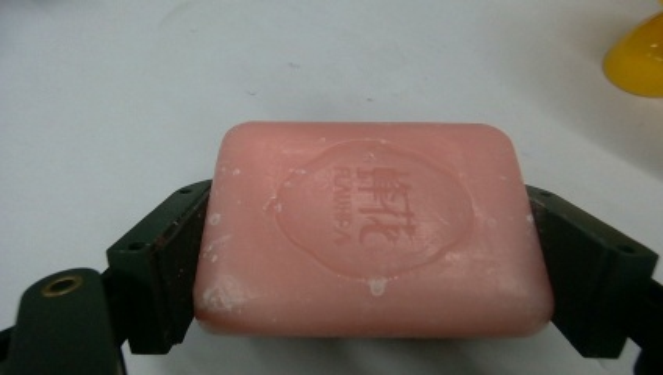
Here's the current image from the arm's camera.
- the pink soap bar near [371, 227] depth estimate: 7.0 cm
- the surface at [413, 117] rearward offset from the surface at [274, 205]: 5.6 cm
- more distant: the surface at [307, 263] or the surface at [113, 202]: The surface at [113, 202]
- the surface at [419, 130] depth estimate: 8.2 cm
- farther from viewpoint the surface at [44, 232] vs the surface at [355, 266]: The surface at [44, 232]
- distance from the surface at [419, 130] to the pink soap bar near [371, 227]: 2.8 cm
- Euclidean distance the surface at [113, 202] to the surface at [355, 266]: 9.5 cm
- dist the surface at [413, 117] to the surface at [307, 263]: 8.2 cm
